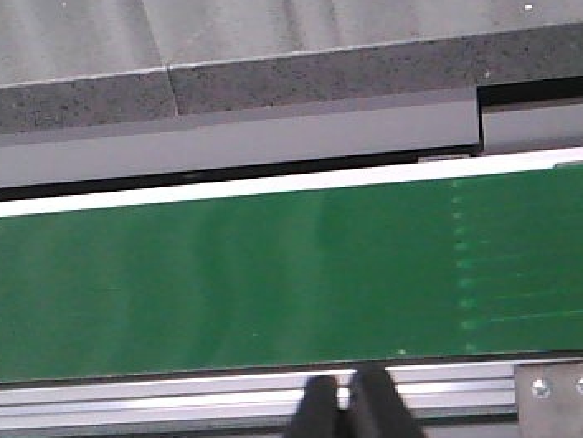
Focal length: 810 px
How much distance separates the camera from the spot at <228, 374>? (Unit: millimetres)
315 mm.
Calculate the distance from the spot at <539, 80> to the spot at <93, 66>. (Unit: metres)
About 0.337 m, straight-line.
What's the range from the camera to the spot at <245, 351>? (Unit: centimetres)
32.3 cm, roughly.
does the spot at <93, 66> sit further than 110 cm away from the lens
No.
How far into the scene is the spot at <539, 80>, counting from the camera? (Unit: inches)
The camera is 22.5 in from the spot at <539, 80>.
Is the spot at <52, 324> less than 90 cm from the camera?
Yes.
